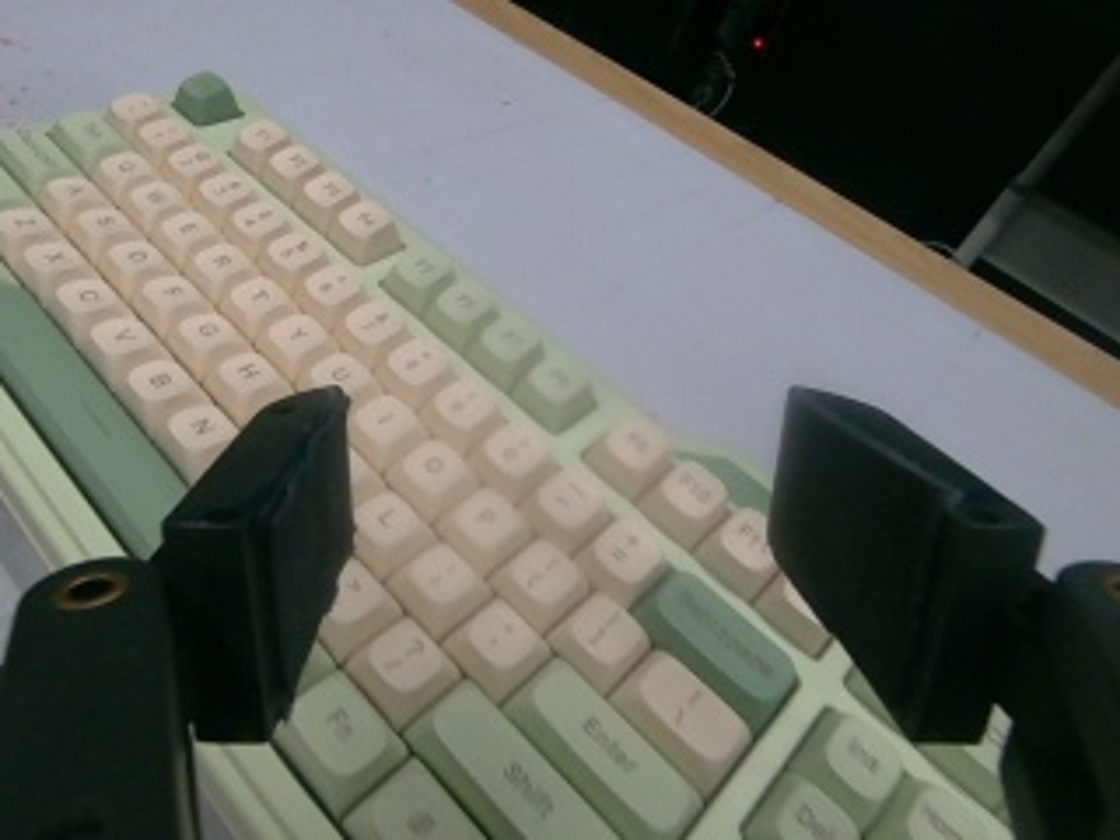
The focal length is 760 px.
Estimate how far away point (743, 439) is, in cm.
27.1
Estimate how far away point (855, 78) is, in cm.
157.2
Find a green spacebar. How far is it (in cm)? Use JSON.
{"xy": [131, 481], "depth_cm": 17.0}
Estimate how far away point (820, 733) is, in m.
0.162
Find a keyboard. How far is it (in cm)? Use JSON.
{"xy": [131, 271], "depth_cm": 21.3}
